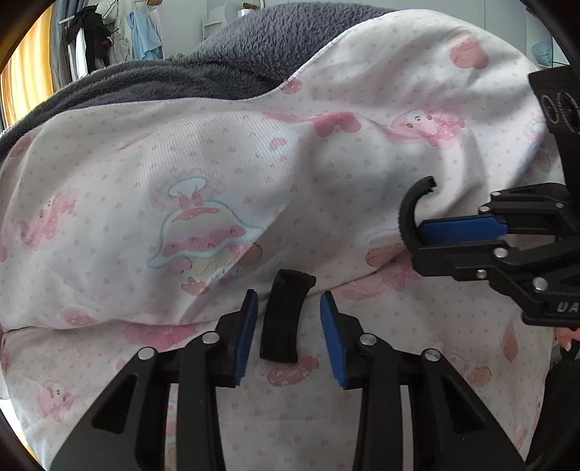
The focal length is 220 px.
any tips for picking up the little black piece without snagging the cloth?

grip its sides, lift straight up

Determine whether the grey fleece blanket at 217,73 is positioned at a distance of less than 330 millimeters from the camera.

Yes.

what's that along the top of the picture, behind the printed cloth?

It's a dark grey, fuzzy blanket or towel.

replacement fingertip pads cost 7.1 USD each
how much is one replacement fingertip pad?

One replacement fingertip pad costs 7.1 USD.

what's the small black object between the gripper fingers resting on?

the pink-and-white patterned fabric

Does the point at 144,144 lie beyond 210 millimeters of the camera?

No.

